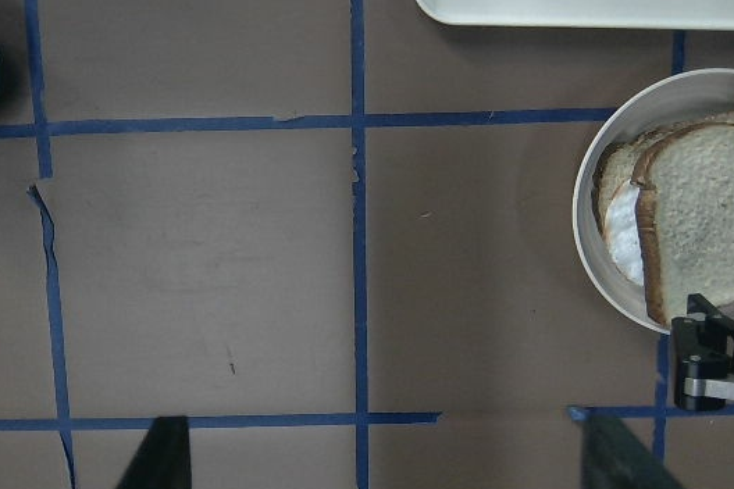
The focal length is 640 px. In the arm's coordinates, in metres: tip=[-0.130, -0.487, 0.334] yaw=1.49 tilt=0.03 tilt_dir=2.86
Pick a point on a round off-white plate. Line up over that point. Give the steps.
Round off-white plate: pixel (698, 93)
Going straight down, the gripper lands at: (347, 237)
Error right in the image ~ 0.257 m
Error up in the image ~ 0.104 m
Image right, in the arm's axes = (cos(yaw), sin(yaw)) = (cos(1.49), sin(1.49)) = (0.081, 0.997)
Image up, in the arm's axes = (-sin(yaw), cos(yaw)) = (-0.997, 0.081)
Move = error right * image right + error up * image up = 0.257 * (0.081, 0.997) + 0.104 * (-0.997, 0.081) = (-0.083, 0.265) m
Goal = tip + move = (-0.130, -0.487) + (-0.083, 0.265) = (-0.213, -0.222) m
Distance to move = sqrt((-0.083)**2 + 0.265**2) = 0.278 m
Lined up before moving (within 0.02 m)? 0.278 >= 0.02, so no
